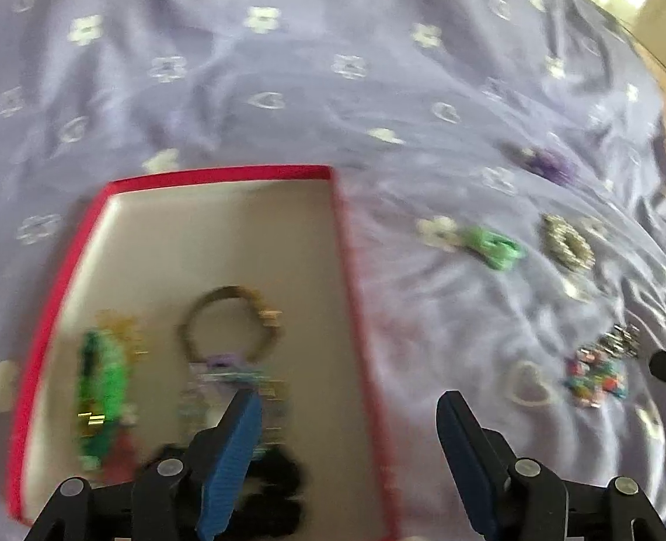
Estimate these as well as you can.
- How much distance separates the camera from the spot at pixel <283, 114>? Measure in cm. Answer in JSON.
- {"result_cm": 38.3}
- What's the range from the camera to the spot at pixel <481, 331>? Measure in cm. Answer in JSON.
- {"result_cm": 24.5}
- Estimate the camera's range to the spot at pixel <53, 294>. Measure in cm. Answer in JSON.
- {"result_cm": 19.9}
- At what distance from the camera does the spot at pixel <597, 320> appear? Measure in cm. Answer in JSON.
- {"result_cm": 27.0}
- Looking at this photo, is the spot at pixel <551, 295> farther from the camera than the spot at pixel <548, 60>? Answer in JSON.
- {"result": false}
